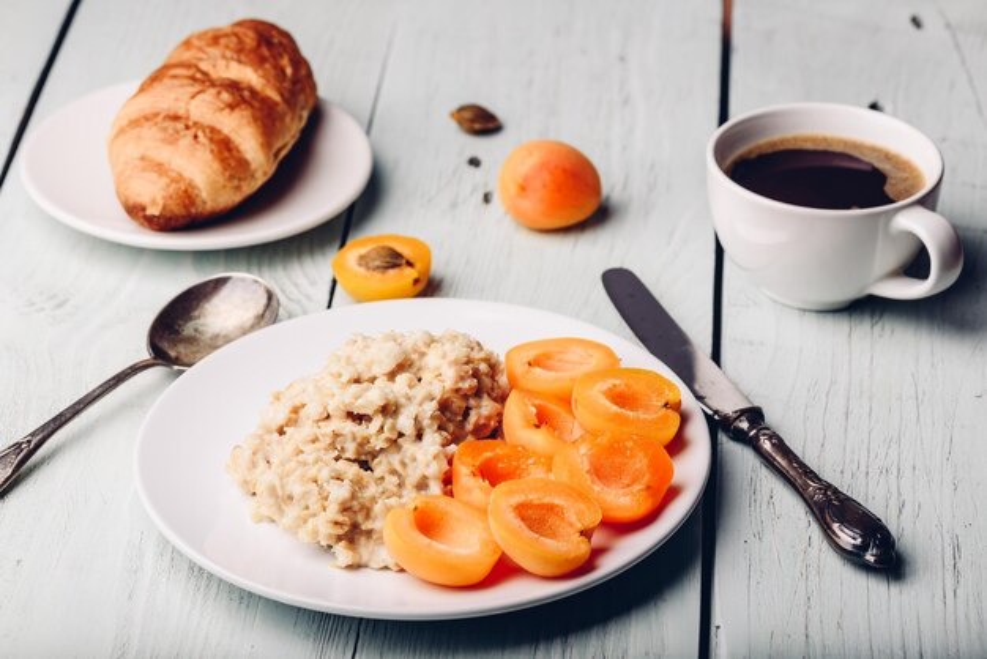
**Question:** What would the white ceramic plate seen at <306, 569> measure tip to tip?
**Answer:** 20.7 cm.

**Question:** Farther one, the white ceramic plate seen at <306, 569> or the white plate with croissant seen at <254, 221>?
**Answer:** That's the white plate with croissant.

**Question:** Guess the length of the white plate with croissant seen at <254, 221>.
**Answer:** About 16.0 cm.

**Question:** the croissant seen at <210, 125> how wide
**Answer:** Maybe 7.0 cm.

**Question:** Looking at the white coffee cup, how wide is it?
**Answer:** It measures about 8.5 cm.

